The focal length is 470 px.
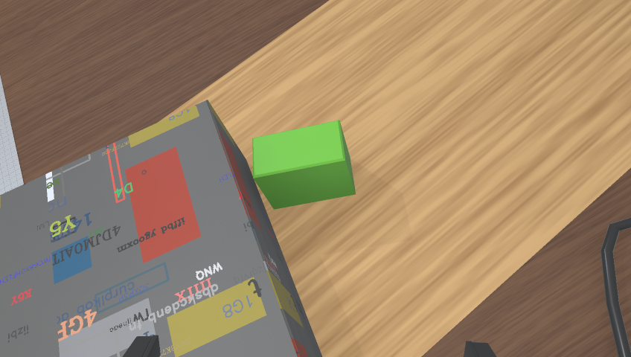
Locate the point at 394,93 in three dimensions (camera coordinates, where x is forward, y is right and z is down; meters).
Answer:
(0.286, 0.048, -0.052)

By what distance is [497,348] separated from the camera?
20.6cm

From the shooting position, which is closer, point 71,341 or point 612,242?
point 71,341

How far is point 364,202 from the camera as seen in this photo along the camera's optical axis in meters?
0.25

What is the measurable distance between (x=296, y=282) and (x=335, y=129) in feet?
0.26

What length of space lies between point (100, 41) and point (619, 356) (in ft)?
1.29

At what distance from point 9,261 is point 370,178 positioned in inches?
7.04

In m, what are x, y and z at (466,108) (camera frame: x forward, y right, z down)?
(0.269, 0.087, -0.040)

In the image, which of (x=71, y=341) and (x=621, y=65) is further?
(x=621, y=65)

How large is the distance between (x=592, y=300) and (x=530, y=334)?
3.1 centimetres

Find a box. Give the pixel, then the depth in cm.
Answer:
[148, 253], 19.7 cm

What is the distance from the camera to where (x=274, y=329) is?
17.0 centimetres

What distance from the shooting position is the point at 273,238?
0.24 metres

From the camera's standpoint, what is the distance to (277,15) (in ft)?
1.13

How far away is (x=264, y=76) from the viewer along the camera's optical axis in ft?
1.04

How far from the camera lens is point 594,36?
0.28m

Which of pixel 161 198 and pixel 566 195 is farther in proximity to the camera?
pixel 566 195

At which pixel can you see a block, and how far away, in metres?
[303, 165], 0.229 metres

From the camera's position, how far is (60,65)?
37.1cm
